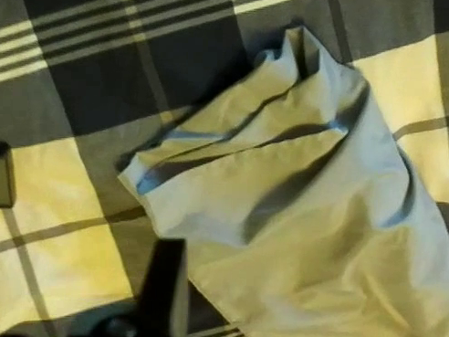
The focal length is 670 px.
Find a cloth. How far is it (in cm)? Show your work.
Pixel: (278, 180)
Endpoints: (244, 335), (435, 204)
Size in the image = √((435 − 244)² + (335 − 204)²) = 232 px
True size ≈ 19.8 cm
Distance = focal length × true size ÷ size in the image = 670 × 19.8 ÷ 232 = 57.2 cm
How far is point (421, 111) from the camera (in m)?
0.576
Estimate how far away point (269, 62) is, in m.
0.505
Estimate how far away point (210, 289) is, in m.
0.579
